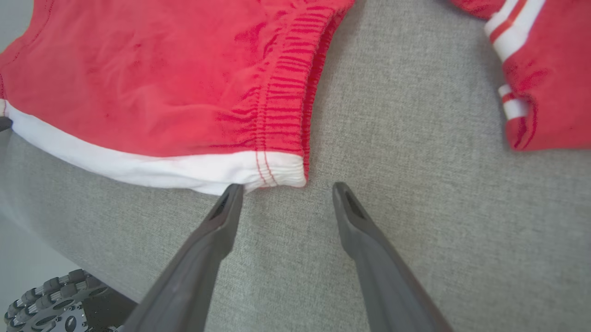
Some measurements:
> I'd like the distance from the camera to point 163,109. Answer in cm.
Around 12.7 cm.
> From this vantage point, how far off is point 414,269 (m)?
Somewhere near 0.095 m.
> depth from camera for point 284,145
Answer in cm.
Roughly 9.9 cm from the viewpoint.
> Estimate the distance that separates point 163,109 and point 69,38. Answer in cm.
It's about 13.2 cm.
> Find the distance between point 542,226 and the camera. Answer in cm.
8.7 cm from the camera.
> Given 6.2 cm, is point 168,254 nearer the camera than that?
No
